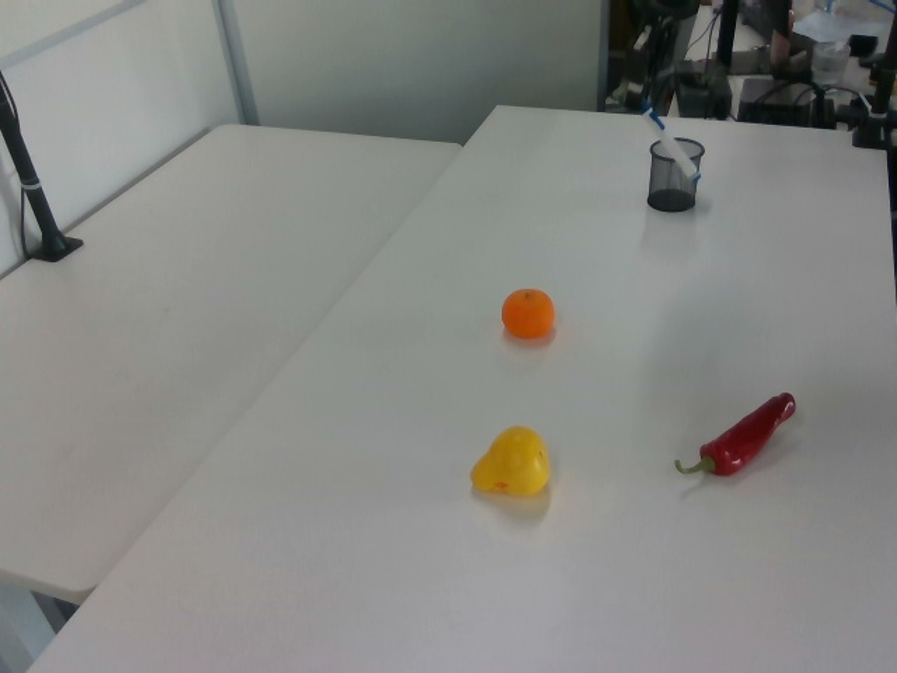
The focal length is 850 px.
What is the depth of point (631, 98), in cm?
110.8
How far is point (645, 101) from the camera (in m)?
1.129
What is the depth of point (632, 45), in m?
1.029
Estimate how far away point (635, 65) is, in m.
1.047
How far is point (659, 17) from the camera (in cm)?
102.0
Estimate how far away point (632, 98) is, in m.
1.107
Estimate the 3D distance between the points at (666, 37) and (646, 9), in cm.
4.5
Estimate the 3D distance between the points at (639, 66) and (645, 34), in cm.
3.7
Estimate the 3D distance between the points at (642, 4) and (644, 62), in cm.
6.7
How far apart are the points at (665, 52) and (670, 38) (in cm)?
1.9
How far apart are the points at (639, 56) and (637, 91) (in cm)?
7.2
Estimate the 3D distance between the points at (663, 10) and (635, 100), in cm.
12.3
